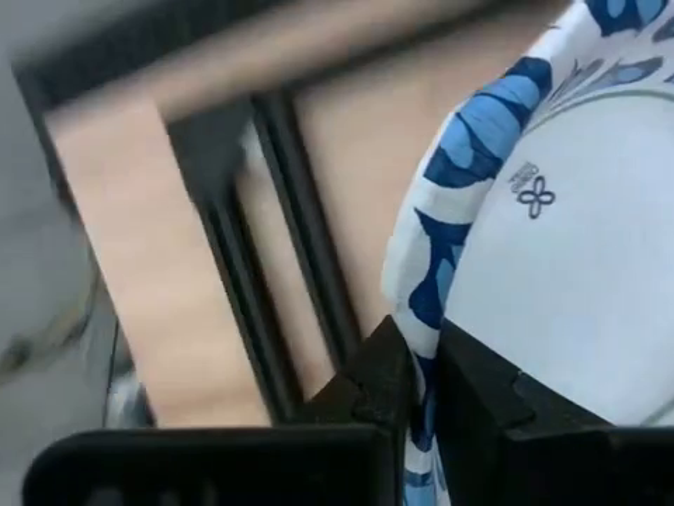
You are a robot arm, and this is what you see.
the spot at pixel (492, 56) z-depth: 270 millimeters
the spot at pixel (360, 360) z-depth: 80 millimeters
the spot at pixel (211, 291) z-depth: 352 millimeters
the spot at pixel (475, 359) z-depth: 78 millimeters
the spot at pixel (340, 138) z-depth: 309 millimeters
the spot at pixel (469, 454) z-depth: 68 millimeters
